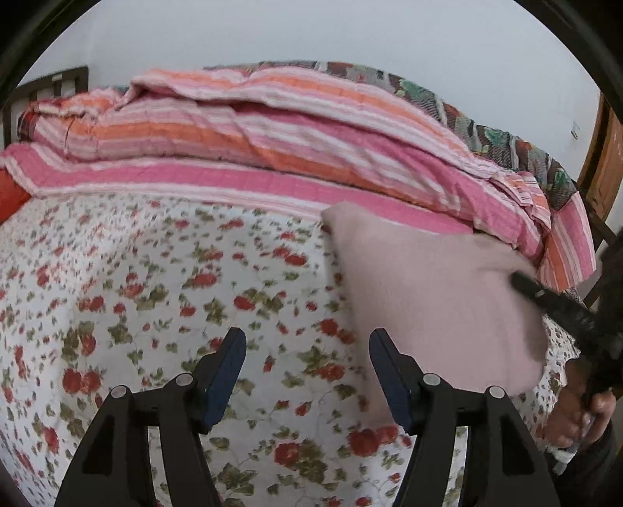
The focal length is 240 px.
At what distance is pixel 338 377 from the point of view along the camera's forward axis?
170 mm

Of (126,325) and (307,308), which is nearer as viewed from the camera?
(126,325)

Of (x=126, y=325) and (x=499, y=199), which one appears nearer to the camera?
(x=126, y=325)

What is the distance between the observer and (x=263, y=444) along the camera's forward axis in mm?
120

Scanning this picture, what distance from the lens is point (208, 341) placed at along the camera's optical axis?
0.17m

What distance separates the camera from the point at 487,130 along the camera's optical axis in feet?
1.43

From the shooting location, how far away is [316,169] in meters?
0.38

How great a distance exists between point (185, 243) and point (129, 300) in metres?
0.10

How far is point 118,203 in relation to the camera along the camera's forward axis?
26.8 cm

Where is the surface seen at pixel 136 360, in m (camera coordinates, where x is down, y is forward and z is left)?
(0.067, 0.136, 0.128)

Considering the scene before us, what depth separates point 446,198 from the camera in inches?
15.56

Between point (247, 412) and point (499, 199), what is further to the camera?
point (499, 199)

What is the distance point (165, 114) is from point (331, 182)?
0.34 m

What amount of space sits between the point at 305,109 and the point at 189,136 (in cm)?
19.9

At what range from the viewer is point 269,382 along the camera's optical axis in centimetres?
15.5

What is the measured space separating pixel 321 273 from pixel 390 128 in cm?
27.9

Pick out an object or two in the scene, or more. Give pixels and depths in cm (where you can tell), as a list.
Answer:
- wooden door (603, 167)
- floral bedsheet (155, 304): 17.7 cm
- pale pink knitted garment (428, 296)

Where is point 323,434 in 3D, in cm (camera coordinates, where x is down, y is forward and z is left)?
(10.8, 13.3, -1.1)
